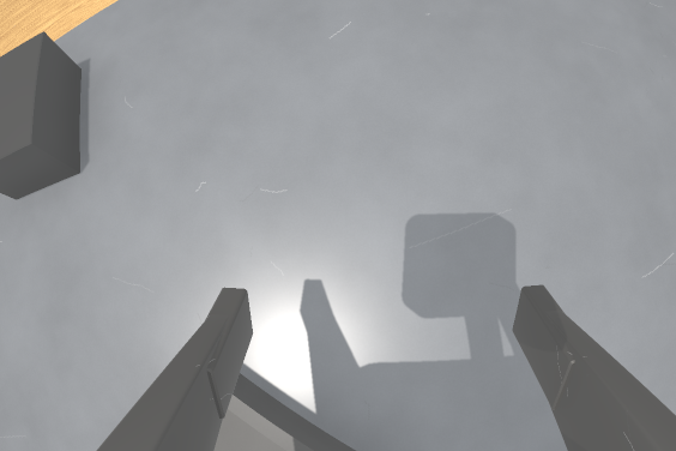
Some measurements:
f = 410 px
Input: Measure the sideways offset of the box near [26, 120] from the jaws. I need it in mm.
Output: 186 left
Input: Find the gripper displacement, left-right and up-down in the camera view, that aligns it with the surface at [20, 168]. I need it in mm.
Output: 200 left / 26 up
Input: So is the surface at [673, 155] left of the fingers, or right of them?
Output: right
